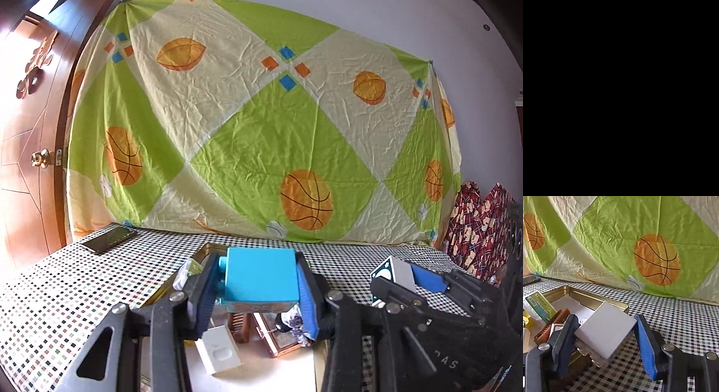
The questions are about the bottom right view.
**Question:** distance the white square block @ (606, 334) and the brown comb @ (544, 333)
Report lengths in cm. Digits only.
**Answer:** 18.0

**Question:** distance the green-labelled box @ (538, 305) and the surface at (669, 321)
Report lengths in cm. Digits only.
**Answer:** 31.4

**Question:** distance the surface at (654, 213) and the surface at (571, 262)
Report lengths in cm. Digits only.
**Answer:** 35.1

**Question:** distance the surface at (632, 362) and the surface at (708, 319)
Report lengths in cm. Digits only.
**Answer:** 27.9

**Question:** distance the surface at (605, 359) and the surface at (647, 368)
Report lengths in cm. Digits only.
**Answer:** 2.9

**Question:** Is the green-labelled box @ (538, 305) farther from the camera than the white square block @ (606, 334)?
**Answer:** yes

